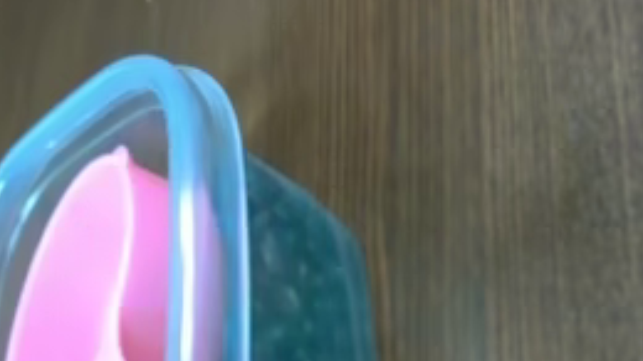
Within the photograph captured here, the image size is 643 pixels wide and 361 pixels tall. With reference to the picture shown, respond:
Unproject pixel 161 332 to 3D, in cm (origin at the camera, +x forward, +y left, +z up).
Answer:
(14.9, 3.0, -2.9)

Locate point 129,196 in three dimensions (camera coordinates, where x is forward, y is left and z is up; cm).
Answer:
(17.1, 4.1, -0.4)

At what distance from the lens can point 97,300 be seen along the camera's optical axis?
197 mm

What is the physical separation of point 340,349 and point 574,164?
6.8 cm

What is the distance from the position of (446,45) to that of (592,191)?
0.218 feet

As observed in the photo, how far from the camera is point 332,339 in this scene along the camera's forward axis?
183mm

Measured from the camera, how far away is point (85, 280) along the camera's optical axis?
19.9cm

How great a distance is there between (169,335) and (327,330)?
53 millimetres

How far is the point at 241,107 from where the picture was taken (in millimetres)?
287

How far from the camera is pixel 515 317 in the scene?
0.177 metres

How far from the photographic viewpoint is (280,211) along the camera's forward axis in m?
0.191

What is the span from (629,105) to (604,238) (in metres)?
0.030

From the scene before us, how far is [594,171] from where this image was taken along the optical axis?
0.176m

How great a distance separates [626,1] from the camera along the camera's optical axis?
7.31 inches

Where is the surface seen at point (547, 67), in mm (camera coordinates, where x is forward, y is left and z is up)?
(195, -54, 26)

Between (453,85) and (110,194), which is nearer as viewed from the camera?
(110,194)

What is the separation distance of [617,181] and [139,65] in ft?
0.353

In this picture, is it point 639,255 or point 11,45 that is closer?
point 639,255

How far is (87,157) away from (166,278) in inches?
2.68

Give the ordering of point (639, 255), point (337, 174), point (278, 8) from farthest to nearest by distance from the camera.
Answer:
point (278, 8), point (337, 174), point (639, 255)

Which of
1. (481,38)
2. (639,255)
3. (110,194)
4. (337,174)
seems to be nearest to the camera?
(639,255)

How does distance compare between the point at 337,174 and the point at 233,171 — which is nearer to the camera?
the point at 233,171

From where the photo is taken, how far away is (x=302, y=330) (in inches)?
6.99
